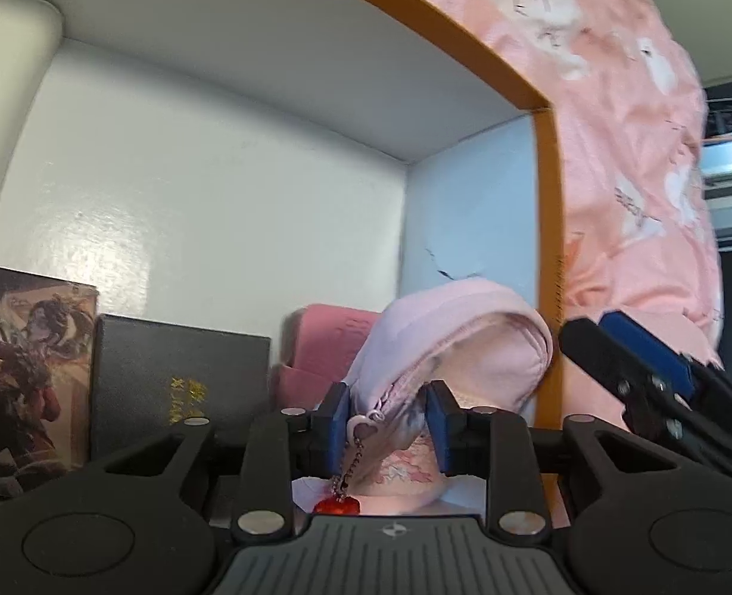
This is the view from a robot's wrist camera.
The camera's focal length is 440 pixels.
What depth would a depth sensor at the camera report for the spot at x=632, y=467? 0.076 meters
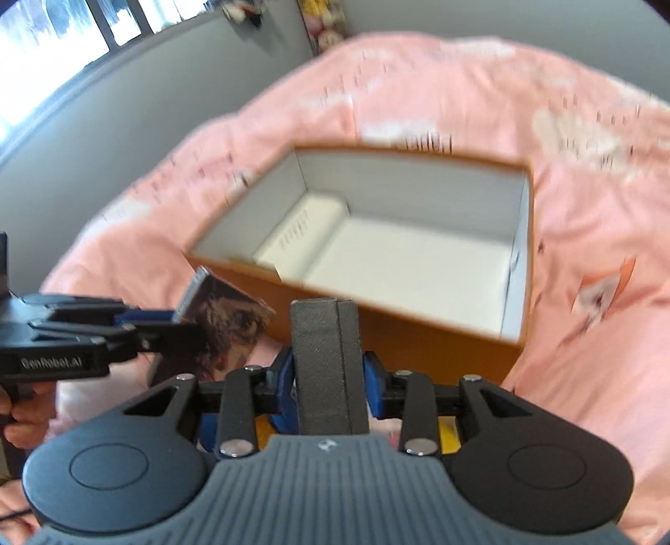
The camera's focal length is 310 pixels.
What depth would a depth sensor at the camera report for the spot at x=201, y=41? 1.161 meters
